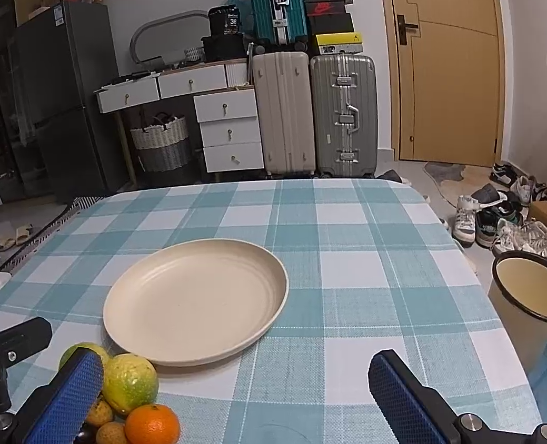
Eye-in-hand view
spatial distance the surface at (269, 31) to the surface at (188, 278) = 1.72 m
the surface at (342, 103) ↔ the surface at (449, 428) distance = 1.89 m
depth to the surface at (269, 31) = 1.64 m
the surface at (399, 193) or the surface at (449, 428) farther away = the surface at (399, 193)
deeper object, the surface at (342, 103) vs the surface at (188, 278) = the surface at (342, 103)
distance camera to the surface at (41, 105) = 1.66 m
